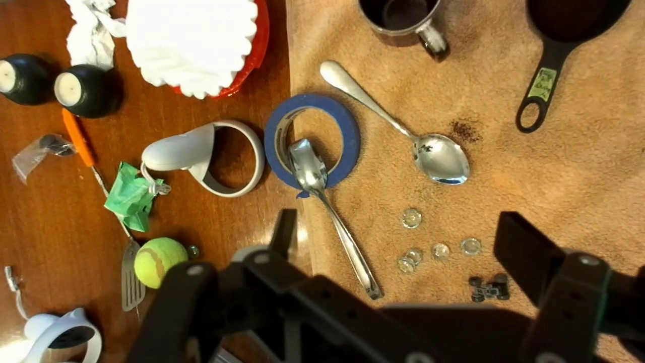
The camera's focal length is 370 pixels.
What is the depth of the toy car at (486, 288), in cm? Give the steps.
Physical size: about 3.7 cm
Endpoints: (472, 290), (508, 286)
Apparent size = sqrt((508 - 472)^2 + (290 - 286)^2) = 36 px
Depth = focal length * physical size / apparent size = 370 * 3.7 / 36 = 38.0 cm
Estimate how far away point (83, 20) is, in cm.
48.2
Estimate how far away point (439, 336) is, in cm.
8.6
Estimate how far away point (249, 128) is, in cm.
44.1
